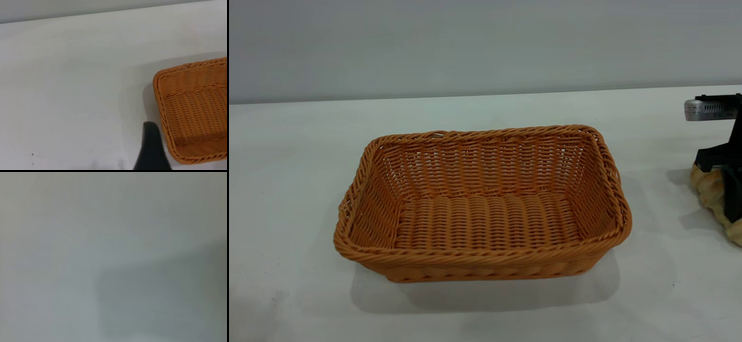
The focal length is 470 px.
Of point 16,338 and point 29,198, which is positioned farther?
point 16,338

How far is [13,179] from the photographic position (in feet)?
0.395

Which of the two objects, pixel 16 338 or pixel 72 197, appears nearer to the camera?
pixel 72 197

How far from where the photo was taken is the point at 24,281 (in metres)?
0.133

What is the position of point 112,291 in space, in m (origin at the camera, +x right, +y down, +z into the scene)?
(0.000, 0.010, 0.132)

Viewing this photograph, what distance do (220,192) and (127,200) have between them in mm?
23

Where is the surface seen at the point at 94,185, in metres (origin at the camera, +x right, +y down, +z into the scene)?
(-0.005, -0.018, 0.119)

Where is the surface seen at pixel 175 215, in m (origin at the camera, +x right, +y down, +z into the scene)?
(0.016, -0.011, 0.120)

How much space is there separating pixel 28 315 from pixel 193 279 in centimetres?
4.9

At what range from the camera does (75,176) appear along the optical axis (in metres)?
0.118

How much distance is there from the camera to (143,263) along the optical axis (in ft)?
0.416

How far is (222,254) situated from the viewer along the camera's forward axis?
0.123 metres

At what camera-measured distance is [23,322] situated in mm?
139

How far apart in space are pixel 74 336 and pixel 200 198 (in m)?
0.055

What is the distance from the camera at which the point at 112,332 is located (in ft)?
0.452

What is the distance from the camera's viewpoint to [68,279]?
13.1cm

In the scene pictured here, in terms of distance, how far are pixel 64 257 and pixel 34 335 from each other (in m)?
0.028

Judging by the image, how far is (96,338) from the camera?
0.457ft

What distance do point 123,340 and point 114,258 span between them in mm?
27

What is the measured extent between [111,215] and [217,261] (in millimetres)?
30
